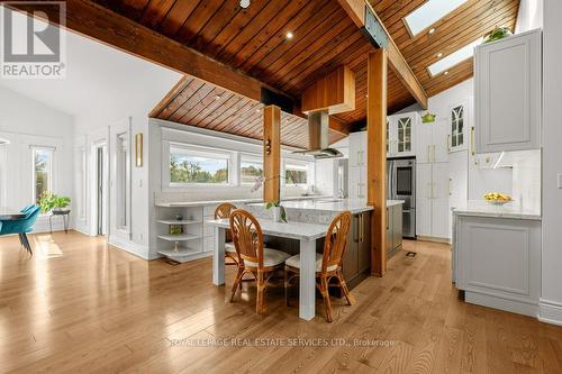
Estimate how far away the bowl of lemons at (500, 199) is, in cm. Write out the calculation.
Edge pixels: (484, 196), (512, 200)
True size ~ 32.2 cm
Size in the image = sqrt((512 - 484)**2 + (200 - 196)**2) = 28 px
Focal length ~ 270 px
Distance from the camera = focal length * true size / size in the image = 270 * 32.2 / 28 = 310.5 cm
